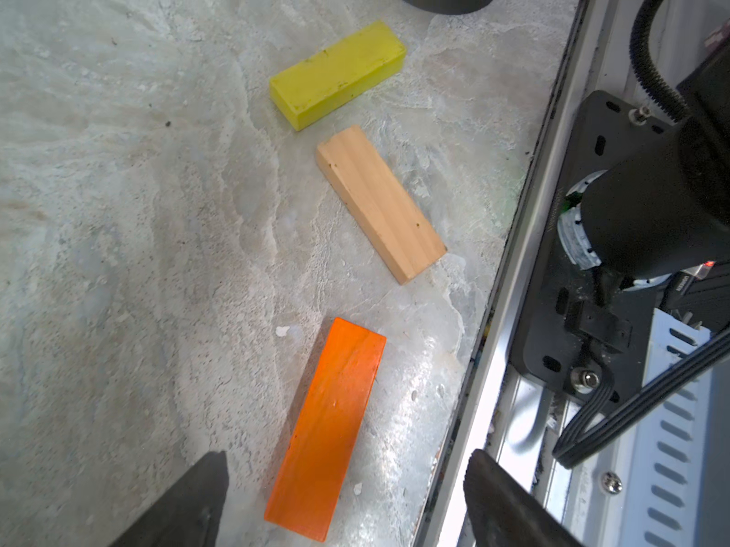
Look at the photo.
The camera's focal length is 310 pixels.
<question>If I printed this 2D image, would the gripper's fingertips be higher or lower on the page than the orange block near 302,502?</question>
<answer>higher</answer>
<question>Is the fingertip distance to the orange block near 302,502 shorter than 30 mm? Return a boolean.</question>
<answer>false</answer>
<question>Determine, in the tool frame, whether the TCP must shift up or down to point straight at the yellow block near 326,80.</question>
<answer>up</answer>
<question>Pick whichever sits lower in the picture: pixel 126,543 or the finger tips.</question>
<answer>pixel 126,543</answer>
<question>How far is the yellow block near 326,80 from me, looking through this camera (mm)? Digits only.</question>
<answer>187</answer>
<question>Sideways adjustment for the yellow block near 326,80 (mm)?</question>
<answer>12 to the left</answer>
